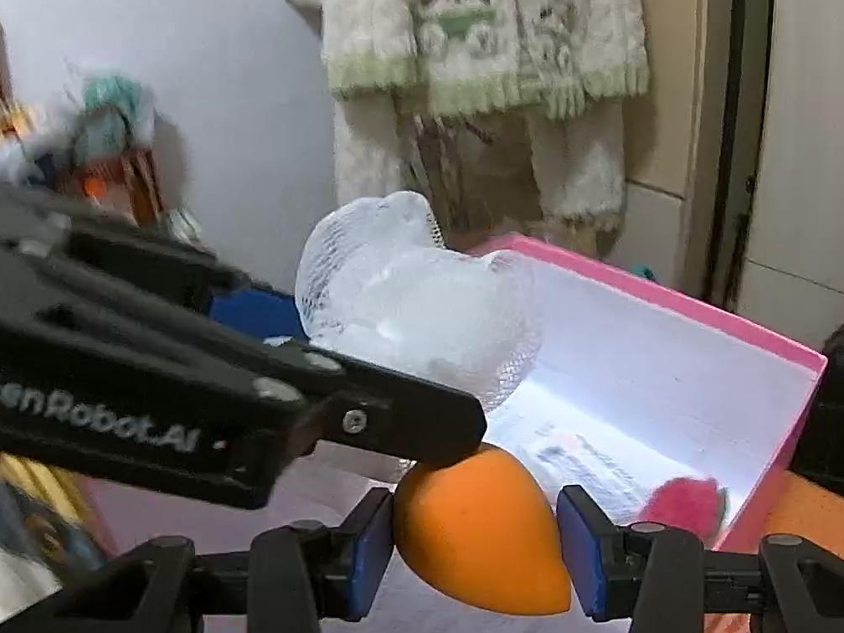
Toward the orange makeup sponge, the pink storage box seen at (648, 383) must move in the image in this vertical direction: down.
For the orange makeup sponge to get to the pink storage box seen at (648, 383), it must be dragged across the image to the right.
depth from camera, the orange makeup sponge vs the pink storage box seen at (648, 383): closer
